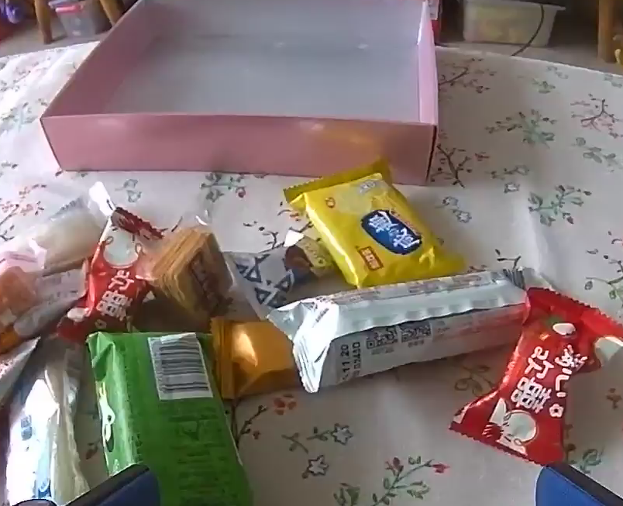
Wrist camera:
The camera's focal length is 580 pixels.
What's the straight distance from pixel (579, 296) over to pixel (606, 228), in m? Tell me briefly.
Measured in 3D, the distance from pixel (579, 296) to pixel (606, 228) is 0.065 metres.
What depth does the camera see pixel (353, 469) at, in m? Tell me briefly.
Pixel (353, 469) has a depth from the camera of 0.231 metres.
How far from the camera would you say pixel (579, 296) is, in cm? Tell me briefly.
The depth of pixel (579, 296) is 28.8 centimetres.
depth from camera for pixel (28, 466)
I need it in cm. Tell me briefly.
The camera sees pixel (28, 466) at a depth of 21.0 centimetres.
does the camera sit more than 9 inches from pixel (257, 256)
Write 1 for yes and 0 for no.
1
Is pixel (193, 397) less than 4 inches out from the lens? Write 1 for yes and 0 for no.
0
